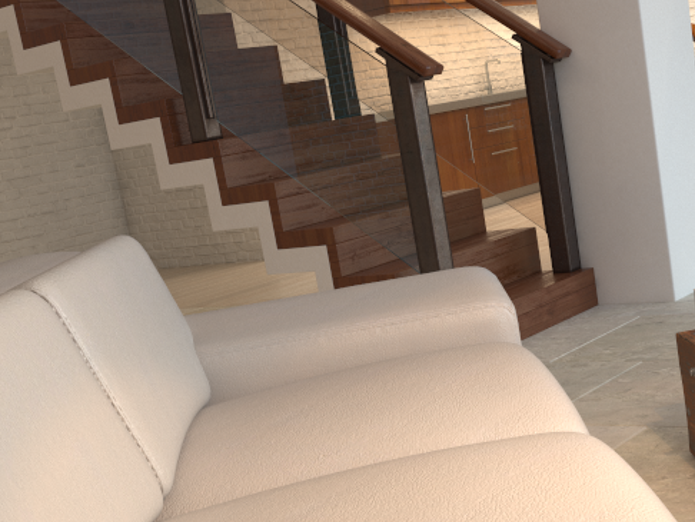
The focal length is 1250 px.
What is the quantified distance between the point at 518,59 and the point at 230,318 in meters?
2.58

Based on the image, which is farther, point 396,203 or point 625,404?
point 396,203

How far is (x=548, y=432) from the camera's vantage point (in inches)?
72.7

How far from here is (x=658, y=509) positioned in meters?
1.39

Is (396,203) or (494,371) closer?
(494,371)

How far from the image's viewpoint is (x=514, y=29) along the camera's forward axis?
5.05 meters

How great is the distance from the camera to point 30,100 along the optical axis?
9.76 meters

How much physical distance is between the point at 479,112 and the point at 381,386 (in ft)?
10.5

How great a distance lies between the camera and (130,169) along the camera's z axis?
10207 millimetres

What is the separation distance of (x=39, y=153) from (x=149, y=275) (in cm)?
745

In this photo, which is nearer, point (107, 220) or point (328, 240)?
point (328, 240)

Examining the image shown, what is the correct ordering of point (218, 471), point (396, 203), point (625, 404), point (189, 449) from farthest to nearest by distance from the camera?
1. point (396, 203)
2. point (625, 404)
3. point (189, 449)
4. point (218, 471)

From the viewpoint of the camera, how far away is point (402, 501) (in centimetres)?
155

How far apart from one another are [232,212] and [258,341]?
7.58 feet

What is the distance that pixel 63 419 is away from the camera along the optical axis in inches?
63.8

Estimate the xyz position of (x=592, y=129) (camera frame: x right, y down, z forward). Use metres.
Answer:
(0.99, -0.52, 5.03)

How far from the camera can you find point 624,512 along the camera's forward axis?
1374 mm

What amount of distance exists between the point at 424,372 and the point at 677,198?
298 centimetres

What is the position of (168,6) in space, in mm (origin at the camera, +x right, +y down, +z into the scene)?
(-684, -968, 4986)

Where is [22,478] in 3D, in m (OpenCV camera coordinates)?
(-0.36, 0.24, 1.39)

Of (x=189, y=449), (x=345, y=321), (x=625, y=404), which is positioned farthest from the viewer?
(x=625, y=404)

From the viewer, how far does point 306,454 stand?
1.99m

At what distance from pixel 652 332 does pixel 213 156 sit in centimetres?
183
